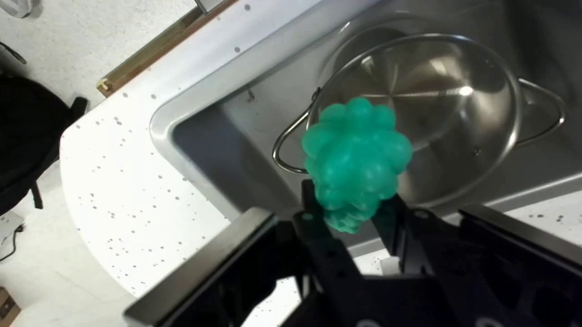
Prompt: gripper aperture needed for the green toy (mm)?
Response: approx. 42mm

Prompt: Which is closer to the camera if you compare the pot handle at x=558, y=101 and the green toy?
Response: the green toy

